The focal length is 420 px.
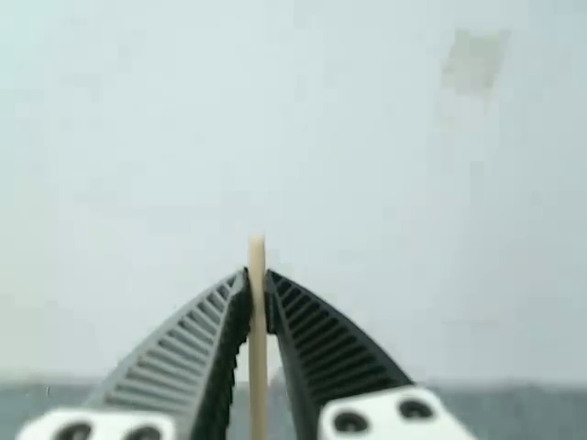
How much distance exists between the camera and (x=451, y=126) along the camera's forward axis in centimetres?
43.1

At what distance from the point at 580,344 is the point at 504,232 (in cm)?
19.9

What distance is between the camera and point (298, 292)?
0.111 meters

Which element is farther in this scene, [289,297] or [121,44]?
[121,44]

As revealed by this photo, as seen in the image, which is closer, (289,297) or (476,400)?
(289,297)

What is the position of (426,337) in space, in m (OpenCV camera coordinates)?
(0.172, 0.149, 0.510)

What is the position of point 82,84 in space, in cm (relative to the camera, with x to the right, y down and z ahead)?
(-19.5, -12.5, 40.2)

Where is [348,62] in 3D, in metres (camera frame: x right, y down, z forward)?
(0.062, -0.149, 0.410)

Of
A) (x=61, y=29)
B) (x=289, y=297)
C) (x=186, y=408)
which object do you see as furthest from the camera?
(x=61, y=29)

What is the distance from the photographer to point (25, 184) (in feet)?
1.398

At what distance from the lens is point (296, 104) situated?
41.6 centimetres

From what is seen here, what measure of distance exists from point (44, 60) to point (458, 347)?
55.2 cm

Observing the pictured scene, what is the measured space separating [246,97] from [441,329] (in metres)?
0.355

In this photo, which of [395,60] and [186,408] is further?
[395,60]

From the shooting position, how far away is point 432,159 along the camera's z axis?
44.1 centimetres

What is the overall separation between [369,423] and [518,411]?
546 millimetres

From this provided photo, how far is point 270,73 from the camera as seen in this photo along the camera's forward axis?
0.408m

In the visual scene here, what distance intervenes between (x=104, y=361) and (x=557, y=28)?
0.605m

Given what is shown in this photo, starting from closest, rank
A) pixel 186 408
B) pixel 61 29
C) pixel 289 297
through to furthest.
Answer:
pixel 186 408
pixel 289 297
pixel 61 29

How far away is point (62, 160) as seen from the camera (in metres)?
0.422

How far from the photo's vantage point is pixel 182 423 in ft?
0.241

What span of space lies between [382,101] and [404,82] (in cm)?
2.7

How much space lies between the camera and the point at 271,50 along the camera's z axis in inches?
15.89
